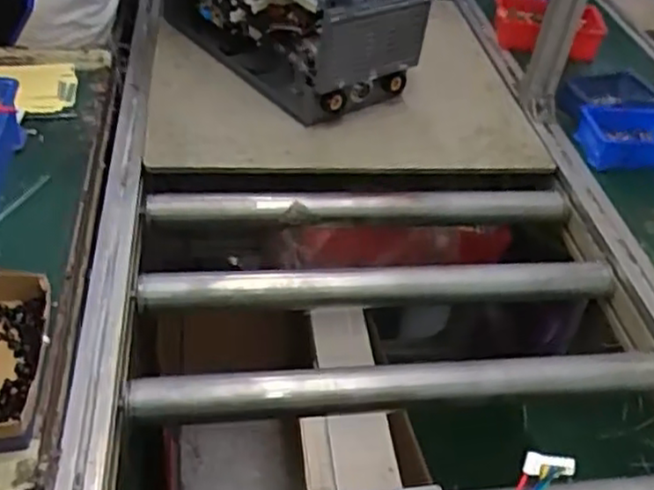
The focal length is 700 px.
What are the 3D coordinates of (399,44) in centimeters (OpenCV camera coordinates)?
(10.9, -30.2, 104.2)

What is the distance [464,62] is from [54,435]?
3.005ft

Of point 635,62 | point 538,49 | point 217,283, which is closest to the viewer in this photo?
point 217,283

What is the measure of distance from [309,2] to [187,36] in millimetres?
276

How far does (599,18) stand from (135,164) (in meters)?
0.885

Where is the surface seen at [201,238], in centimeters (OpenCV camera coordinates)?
(-20.6, -1.1, 115.5)

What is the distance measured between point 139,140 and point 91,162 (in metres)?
0.088

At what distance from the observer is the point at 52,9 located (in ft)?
3.233

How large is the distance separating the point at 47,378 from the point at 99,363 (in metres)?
0.056

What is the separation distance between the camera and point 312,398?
0.718m

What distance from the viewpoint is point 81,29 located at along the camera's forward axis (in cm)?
103.0

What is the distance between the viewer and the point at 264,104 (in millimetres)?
1034

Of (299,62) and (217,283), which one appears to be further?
(299,62)

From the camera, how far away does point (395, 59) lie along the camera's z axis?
3.523ft

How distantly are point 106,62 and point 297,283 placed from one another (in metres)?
0.491

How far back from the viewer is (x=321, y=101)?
38.14 inches

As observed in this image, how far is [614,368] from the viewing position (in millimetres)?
764

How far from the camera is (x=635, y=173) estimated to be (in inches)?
41.83

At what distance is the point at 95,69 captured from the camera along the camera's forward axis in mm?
1022

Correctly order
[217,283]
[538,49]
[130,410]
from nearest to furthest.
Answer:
[130,410] < [217,283] < [538,49]

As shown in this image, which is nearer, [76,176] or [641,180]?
[76,176]

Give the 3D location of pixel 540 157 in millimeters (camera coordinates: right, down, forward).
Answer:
(321, -132, 1044)

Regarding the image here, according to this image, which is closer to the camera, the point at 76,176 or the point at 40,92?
the point at 76,176
